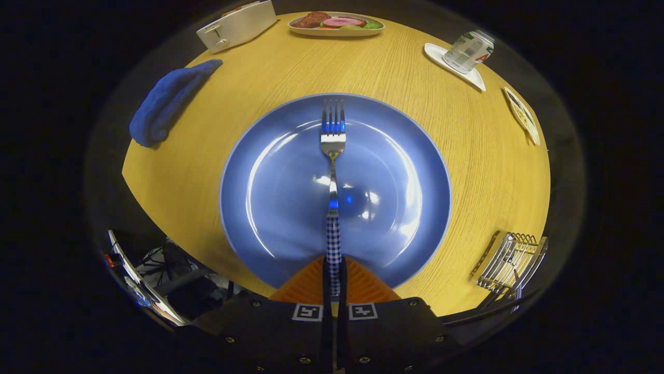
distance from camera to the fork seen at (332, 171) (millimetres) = 146
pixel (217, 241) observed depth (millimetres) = 154
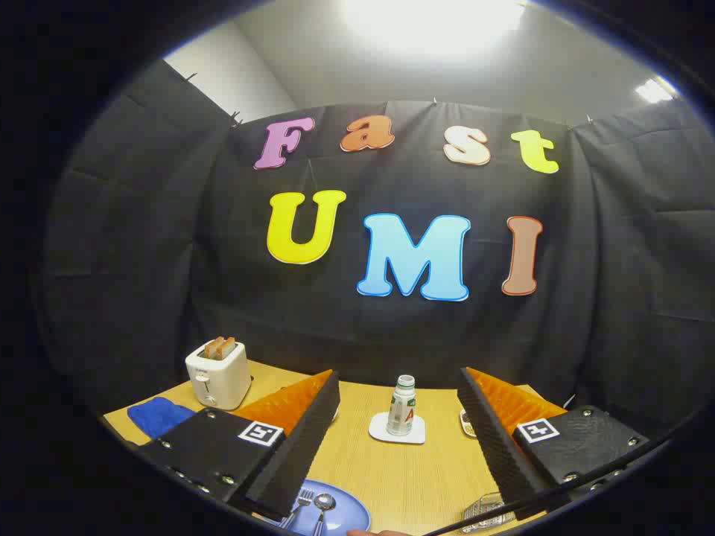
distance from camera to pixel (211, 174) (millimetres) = 988
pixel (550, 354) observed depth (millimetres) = 593
